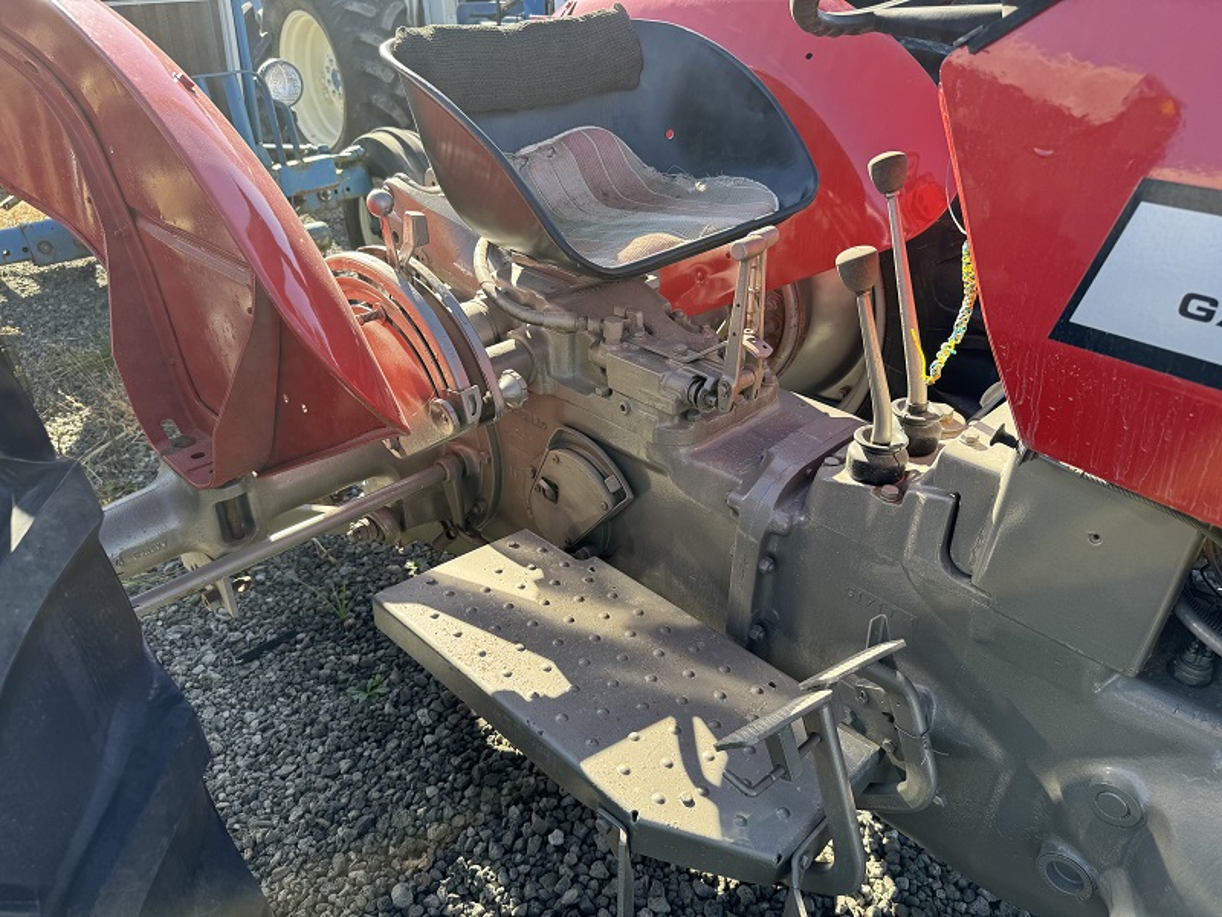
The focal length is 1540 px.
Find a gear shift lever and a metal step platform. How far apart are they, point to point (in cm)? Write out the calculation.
Gear shift lever: at (915, 369), depth ≈ 149.5 cm
Metal step platform: at (622, 702), depth ≈ 155.2 cm
Offset in the image plane ≈ 43.8 cm
Depth offset = 155.2 − 149.5 = 5.7 cm
Total distance = √(offset in the image plane² + depth offset²) = √(43.8² + 5.7²) = 44.2 cm
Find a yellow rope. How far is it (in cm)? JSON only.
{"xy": [958, 321], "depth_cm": 142.1}
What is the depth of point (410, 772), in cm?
184.9
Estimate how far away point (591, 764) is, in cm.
147.4
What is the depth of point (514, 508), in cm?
198.1
